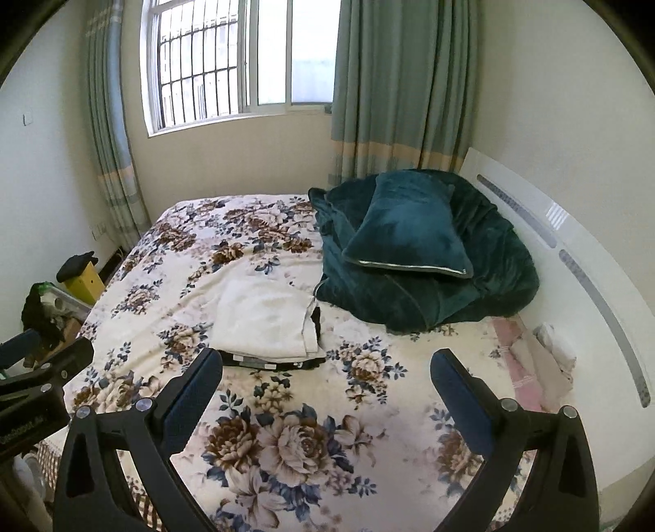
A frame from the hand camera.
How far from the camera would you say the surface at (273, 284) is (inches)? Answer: About 31.0 inches from the camera.
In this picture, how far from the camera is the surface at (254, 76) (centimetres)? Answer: I'd say 130.1 centimetres.
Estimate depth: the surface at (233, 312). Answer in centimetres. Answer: I'd say 68.1 centimetres.
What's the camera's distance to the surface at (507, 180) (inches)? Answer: Estimated at 39.8 inches.
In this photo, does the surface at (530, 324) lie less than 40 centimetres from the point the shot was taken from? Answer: Nope.
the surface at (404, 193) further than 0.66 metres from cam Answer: Yep.
